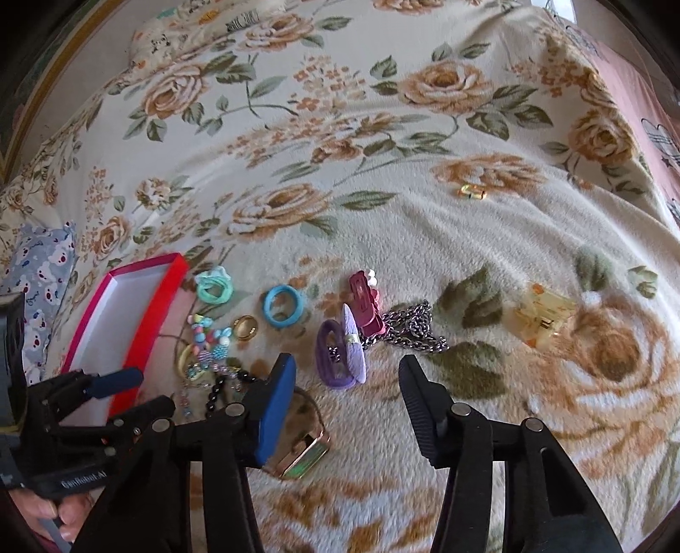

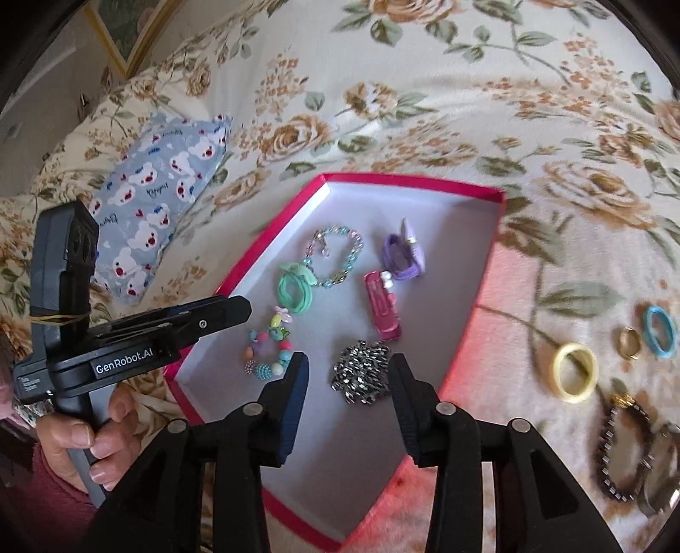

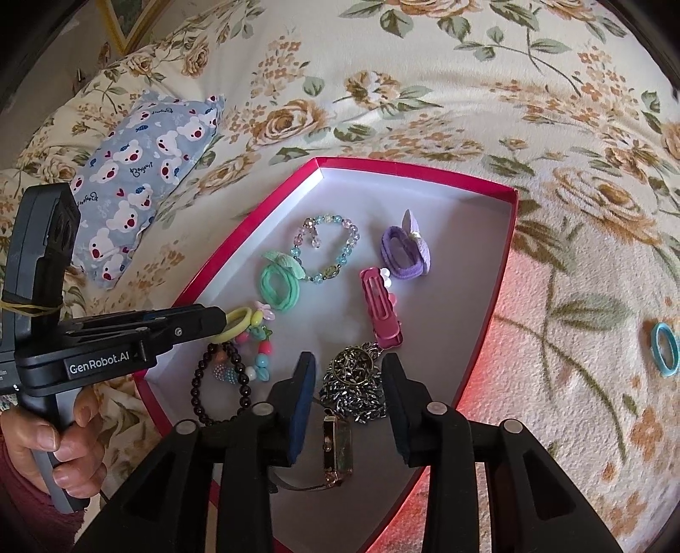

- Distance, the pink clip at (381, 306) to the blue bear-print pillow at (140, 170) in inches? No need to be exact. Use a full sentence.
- The direct distance between the pink clip at (381, 306) and the blue bear-print pillow at (140, 170) works out to 23 in.
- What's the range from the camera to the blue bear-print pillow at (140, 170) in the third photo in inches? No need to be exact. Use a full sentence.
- The blue bear-print pillow at (140, 170) in the third photo lies at roughly 16 in from the camera.
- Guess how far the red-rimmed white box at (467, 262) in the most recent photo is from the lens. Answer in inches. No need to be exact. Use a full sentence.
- Seen from the camera, the red-rimmed white box at (467, 262) in the most recent photo lies at a depth of 7 in.
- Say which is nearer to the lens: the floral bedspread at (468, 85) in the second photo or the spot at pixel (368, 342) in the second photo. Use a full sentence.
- Between the floral bedspread at (468, 85) in the second photo and the spot at pixel (368, 342) in the second photo, the lens is nearest to the spot at pixel (368, 342) in the second photo.
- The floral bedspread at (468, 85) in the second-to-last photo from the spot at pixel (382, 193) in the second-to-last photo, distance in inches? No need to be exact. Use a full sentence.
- The actual distance between the floral bedspread at (468, 85) in the second-to-last photo and the spot at pixel (382, 193) in the second-to-last photo is close to 12 in.
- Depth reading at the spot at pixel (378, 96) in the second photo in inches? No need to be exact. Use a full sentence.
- The camera sees the spot at pixel (378, 96) in the second photo at a depth of 15 in.
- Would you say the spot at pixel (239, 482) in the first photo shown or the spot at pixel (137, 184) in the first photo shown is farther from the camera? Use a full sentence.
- Comparing how far the spot at pixel (239, 482) in the first photo shown and the spot at pixel (137, 184) in the first photo shown are from the camera, the farther is the spot at pixel (137, 184) in the first photo shown.
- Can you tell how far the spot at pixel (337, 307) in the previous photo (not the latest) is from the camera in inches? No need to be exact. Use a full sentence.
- The distance from the camera to the spot at pixel (337, 307) in the previous photo (not the latest) is 8 in.
